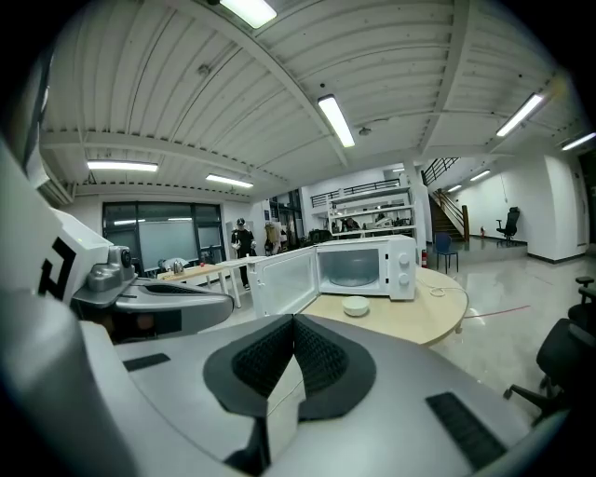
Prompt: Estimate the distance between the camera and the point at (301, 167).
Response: 11.6 feet

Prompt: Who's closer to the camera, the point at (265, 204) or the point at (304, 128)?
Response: The point at (304, 128)

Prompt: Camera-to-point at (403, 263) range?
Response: 1.5 feet

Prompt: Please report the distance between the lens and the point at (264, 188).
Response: 15.6 feet

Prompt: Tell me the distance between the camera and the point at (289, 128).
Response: 6.6 feet

